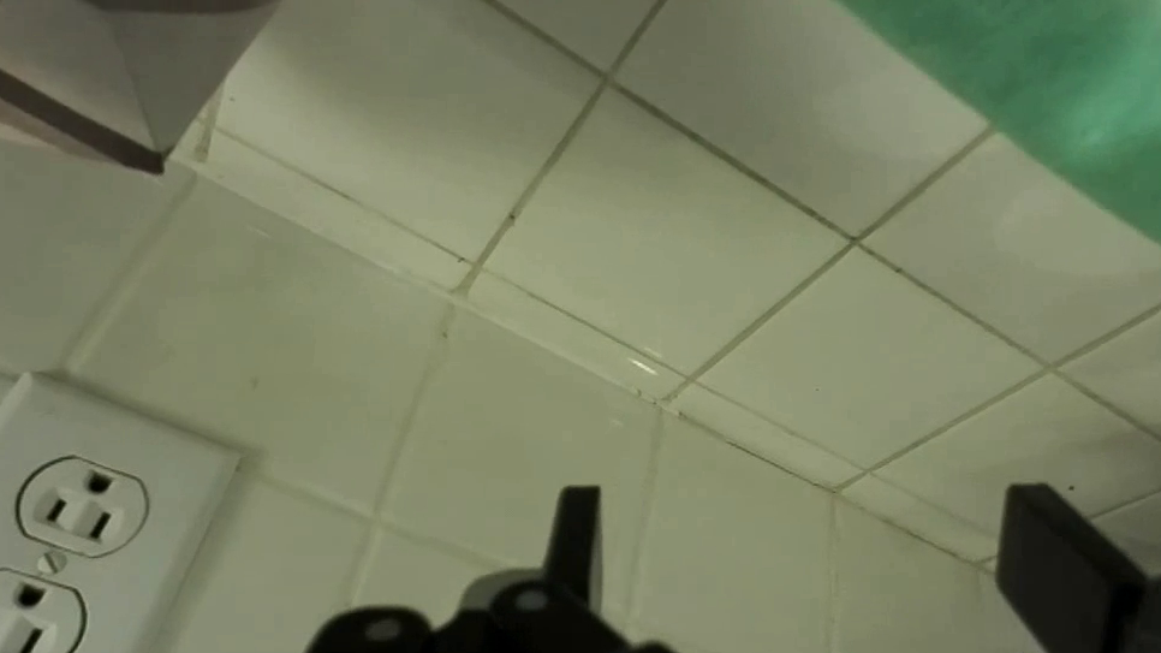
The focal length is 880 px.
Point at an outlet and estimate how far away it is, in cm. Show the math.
Pixel: (81, 509)
Edge pixels: (67, 550), (96, 464)
Span in the image = √((96 - 67)² + (550 - 464)²) = 91 px
True span ≈ 2.8 cm
Distance = focal length · true span / span in the image = 880 · 2.8 / 91 = 27.1 cm
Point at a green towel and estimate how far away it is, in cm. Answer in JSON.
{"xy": [1149, 78], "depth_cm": 14.2}
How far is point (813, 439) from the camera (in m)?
0.431
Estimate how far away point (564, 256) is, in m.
0.356
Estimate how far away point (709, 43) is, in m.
0.274
